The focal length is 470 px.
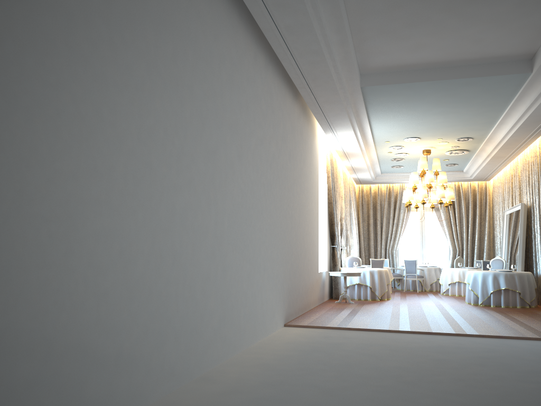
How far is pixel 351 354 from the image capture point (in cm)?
566

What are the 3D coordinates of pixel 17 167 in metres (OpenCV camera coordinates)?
(-1.32, -0.19, 2.44)

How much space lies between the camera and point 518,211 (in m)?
13.0

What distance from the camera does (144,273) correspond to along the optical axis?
3632 millimetres

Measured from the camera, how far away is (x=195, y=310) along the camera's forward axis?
452 centimetres

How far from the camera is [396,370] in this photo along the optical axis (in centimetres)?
492

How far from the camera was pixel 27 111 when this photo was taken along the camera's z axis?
2.51m

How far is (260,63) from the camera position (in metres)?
6.79

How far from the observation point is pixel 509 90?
890 centimetres

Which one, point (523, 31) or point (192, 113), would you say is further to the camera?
point (523, 31)

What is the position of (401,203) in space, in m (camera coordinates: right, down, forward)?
(5.14, 0.01, 18.41)

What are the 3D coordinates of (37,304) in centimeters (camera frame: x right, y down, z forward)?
(-127, 56, 256)

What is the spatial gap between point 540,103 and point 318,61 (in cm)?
469

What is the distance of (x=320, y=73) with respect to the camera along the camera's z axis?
296 inches

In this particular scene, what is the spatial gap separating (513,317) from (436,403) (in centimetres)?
647

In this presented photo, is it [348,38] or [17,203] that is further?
[348,38]

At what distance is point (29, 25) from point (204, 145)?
238 centimetres

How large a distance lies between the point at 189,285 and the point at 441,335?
4.54 metres

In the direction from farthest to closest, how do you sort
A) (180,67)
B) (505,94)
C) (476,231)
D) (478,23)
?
1. (476,231)
2. (505,94)
3. (478,23)
4. (180,67)

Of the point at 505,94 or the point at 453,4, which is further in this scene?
the point at 505,94

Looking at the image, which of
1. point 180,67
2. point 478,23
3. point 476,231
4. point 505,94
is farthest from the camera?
point 476,231

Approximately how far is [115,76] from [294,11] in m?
3.04

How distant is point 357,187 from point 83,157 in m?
16.7
